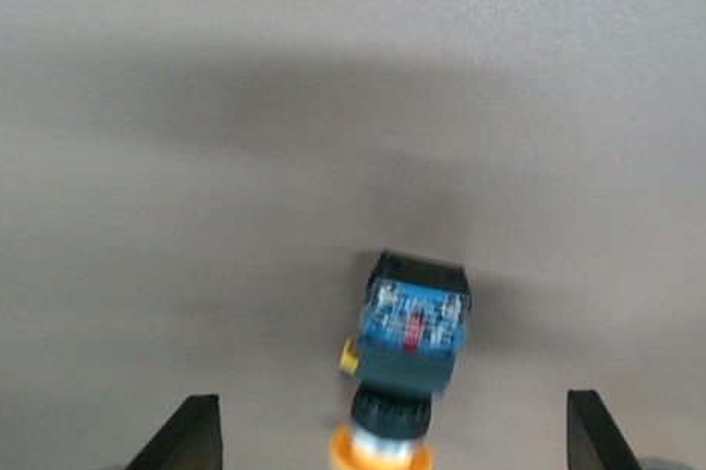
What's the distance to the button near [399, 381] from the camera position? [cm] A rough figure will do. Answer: 19 centimeters
